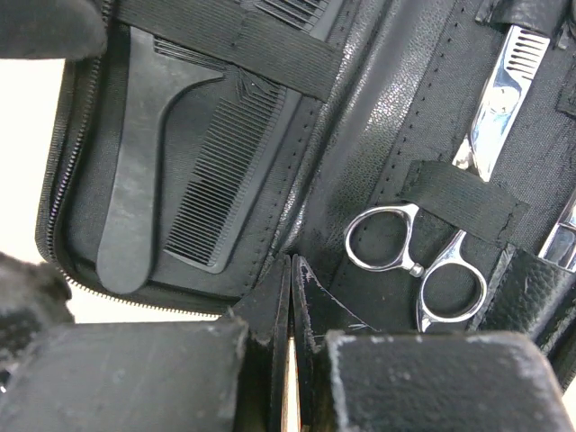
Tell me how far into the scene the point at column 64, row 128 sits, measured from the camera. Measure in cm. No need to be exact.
14

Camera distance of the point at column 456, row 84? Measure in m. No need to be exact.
0.12

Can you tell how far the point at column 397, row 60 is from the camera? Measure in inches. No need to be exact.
5

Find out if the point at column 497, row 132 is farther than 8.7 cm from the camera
Yep.

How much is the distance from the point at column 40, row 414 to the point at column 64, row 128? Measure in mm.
138

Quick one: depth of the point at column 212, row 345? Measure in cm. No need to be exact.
3

